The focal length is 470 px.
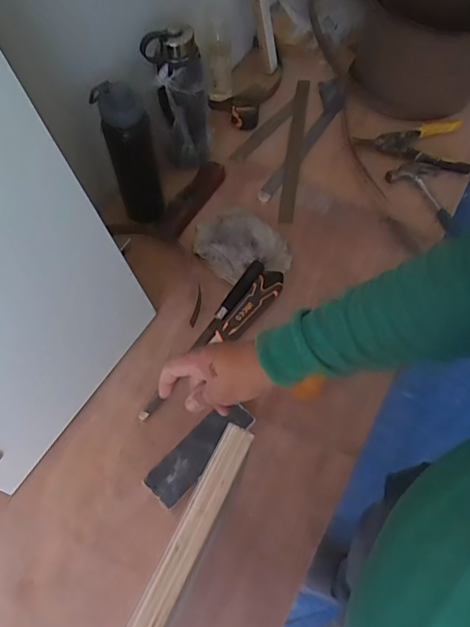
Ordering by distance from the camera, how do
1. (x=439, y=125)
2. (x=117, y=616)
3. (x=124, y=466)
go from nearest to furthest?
(x=117, y=616)
(x=124, y=466)
(x=439, y=125)

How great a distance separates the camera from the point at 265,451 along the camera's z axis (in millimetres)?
698

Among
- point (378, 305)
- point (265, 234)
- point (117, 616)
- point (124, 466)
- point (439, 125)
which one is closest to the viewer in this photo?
point (378, 305)

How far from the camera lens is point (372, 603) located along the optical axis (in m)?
0.298

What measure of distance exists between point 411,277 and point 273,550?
0.433 meters

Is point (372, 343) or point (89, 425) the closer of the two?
point (372, 343)

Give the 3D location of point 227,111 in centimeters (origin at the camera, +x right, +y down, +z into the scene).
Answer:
(-1.8, -45.5, 105.5)

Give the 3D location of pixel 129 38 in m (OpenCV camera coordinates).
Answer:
(-0.171, -0.447, 0.759)

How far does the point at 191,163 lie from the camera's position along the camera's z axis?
0.968 meters

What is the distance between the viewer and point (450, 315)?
15.19 inches

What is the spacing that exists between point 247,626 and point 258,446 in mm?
226

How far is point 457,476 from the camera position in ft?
0.992

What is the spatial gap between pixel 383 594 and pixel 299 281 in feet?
1.861

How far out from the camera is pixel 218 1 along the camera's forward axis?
0.942 meters

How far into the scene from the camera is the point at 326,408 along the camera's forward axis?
74.3 cm

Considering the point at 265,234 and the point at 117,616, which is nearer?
the point at 117,616

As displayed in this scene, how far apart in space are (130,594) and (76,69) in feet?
2.533

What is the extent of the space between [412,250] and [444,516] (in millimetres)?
700

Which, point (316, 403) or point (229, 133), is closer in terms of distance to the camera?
point (316, 403)

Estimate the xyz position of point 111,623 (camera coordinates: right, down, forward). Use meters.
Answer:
(-0.158, 0.396, 0.597)

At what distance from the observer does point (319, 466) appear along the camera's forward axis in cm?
69.4

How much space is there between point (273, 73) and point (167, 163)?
1.296ft

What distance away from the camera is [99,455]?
0.699m
